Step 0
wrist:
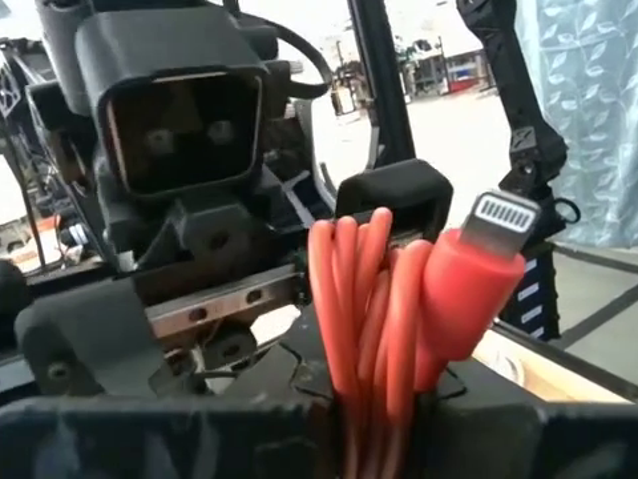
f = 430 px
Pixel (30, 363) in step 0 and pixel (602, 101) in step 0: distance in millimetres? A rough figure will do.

2577

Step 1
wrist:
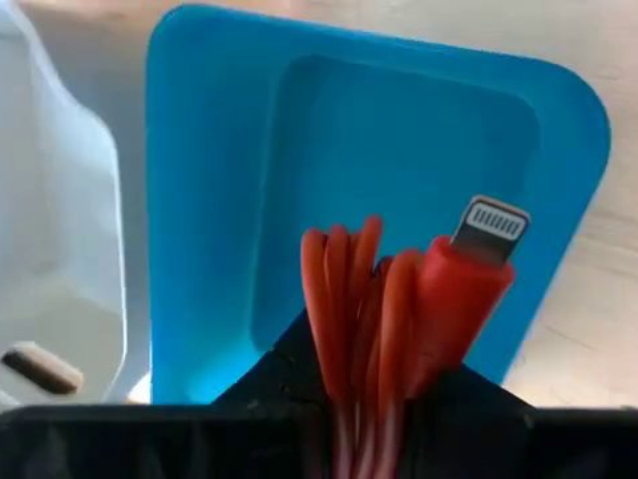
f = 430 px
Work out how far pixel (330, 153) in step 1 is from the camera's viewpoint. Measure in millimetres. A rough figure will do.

196

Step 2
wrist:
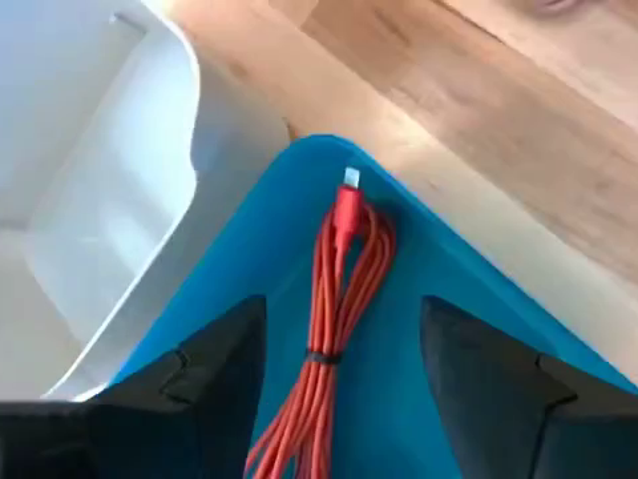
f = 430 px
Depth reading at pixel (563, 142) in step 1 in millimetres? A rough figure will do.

152

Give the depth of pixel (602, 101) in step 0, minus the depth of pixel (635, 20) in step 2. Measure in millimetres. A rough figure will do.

1949

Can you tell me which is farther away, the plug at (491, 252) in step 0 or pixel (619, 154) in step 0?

pixel (619, 154) in step 0

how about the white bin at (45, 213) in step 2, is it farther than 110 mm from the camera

Yes.

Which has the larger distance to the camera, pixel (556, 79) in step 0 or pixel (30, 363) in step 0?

pixel (556, 79) in step 0

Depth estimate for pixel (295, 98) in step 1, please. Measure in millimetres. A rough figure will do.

193

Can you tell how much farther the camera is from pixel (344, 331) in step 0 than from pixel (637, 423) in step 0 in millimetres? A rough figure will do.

34

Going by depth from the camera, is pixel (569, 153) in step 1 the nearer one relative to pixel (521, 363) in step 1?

Yes.

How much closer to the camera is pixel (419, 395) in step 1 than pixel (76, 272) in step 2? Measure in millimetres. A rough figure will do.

211

